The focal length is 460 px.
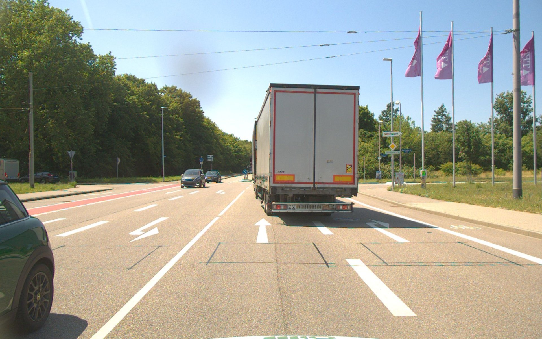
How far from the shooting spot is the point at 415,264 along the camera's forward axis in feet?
24.0

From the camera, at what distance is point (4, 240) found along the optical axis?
3732 mm

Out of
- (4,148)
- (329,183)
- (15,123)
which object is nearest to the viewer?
(329,183)

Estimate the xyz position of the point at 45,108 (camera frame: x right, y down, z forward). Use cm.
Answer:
(-3213, -781, 6379)

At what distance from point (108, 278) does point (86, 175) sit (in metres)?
61.3

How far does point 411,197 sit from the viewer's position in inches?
971

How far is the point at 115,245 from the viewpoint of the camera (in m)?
9.00

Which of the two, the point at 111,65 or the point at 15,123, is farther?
the point at 111,65

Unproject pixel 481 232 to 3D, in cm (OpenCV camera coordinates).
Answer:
(499, 153, 1105)

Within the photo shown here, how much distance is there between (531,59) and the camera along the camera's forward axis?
37.3 metres

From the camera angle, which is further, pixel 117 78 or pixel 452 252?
pixel 117 78

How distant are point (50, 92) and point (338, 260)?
2662 inches

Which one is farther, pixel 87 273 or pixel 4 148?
pixel 4 148

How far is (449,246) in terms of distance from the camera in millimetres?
8996

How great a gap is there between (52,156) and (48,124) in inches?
205

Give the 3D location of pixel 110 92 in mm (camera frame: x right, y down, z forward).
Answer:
(-22308, -9495, 61512)

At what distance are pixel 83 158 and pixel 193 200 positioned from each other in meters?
43.1

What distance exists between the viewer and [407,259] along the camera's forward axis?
7.80 m

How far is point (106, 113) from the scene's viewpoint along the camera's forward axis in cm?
6163

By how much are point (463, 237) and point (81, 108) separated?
5713 cm

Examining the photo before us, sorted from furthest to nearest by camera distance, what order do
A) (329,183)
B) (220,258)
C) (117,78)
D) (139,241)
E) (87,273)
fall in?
1. (117,78)
2. (329,183)
3. (139,241)
4. (220,258)
5. (87,273)

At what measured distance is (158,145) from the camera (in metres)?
73.4

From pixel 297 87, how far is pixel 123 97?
203ft
